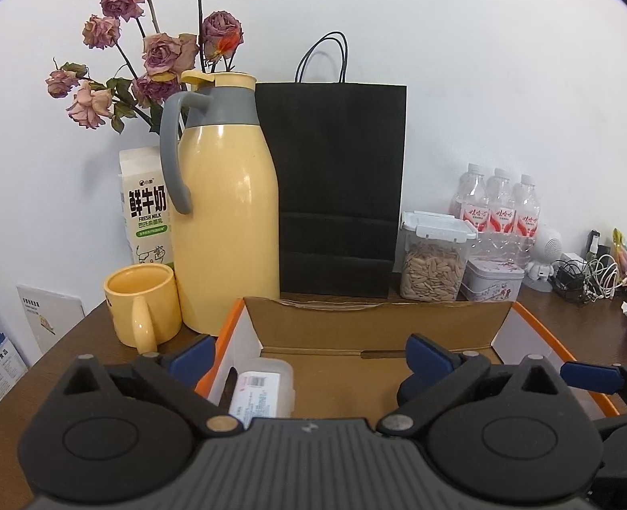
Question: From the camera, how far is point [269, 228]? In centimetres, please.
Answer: Around 35.6 cm

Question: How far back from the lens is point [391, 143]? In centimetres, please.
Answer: Around 39.6 cm

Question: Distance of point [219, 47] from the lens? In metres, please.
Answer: Around 0.265 m

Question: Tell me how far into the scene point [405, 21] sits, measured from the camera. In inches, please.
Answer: Around 16.5 in

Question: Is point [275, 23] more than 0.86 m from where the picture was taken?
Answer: No

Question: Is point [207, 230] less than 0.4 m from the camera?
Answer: Yes

